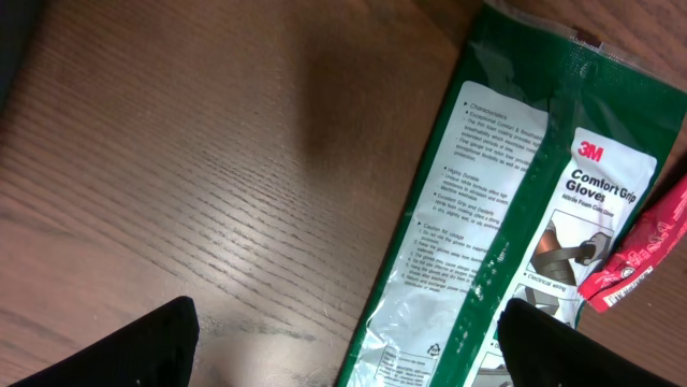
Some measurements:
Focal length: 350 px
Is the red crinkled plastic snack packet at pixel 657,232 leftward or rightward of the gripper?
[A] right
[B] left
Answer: A
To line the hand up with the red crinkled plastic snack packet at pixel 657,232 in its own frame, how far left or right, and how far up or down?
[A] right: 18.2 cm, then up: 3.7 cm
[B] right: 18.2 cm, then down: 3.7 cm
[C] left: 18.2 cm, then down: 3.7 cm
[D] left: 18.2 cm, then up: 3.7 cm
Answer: B
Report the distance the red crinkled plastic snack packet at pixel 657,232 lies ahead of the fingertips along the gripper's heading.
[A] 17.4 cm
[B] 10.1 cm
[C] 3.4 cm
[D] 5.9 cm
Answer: B
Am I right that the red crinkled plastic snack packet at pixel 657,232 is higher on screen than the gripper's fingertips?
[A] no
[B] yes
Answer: B
